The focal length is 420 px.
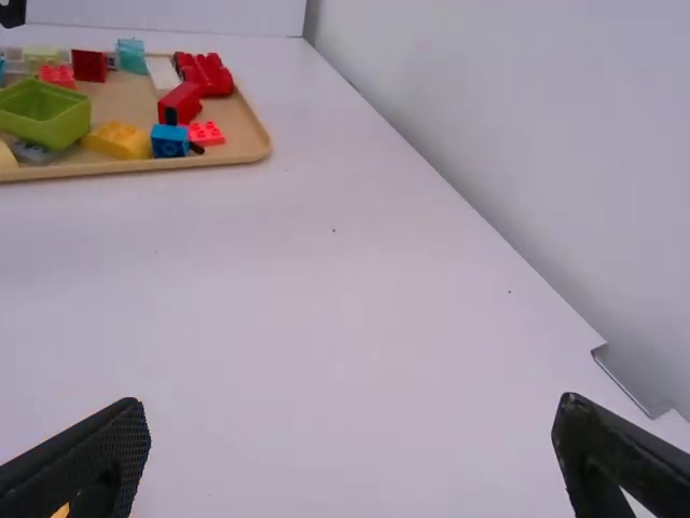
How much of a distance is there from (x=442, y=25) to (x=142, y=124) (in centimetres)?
37.3

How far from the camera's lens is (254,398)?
270 mm

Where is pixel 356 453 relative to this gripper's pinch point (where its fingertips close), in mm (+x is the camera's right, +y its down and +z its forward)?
(5, 81, 163)

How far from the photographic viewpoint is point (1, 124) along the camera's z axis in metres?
0.37

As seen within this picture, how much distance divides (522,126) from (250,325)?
0.34 metres

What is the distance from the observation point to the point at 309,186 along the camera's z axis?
0.45m

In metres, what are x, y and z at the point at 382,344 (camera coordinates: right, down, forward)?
(0.027, 0.061, 0.321)

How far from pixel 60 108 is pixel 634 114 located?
1.676ft

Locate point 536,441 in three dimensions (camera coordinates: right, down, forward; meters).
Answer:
(0.131, 0.122, 0.289)

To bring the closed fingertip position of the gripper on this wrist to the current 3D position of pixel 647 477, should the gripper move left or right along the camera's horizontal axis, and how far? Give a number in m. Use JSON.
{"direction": "right", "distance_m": 0.047}

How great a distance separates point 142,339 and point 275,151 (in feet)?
0.90

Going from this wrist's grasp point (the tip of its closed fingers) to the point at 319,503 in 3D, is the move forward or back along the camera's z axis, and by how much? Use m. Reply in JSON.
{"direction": "forward", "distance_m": 0.139}

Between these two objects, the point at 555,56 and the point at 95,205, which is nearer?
the point at 95,205

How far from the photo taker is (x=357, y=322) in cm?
33.2

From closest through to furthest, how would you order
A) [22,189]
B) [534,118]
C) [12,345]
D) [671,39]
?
1. [12,345]
2. [671,39]
3. [22,189]
4. [534,118]

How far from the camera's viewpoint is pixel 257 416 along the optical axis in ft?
0.86

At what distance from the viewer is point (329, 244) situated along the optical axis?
391 millimetres

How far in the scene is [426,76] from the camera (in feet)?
1.81

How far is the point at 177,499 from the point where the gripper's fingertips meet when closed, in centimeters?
17.9

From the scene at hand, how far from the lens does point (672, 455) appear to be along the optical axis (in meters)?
0.07

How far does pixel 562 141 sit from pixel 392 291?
22.4cm

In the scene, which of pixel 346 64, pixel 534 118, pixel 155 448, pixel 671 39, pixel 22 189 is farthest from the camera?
pixel 346 64

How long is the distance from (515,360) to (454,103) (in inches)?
12.98

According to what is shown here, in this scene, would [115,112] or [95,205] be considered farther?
[115,112]

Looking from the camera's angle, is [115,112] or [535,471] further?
[115,112]

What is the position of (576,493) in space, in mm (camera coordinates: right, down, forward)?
(47, 47, 85)

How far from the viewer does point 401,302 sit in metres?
0.36
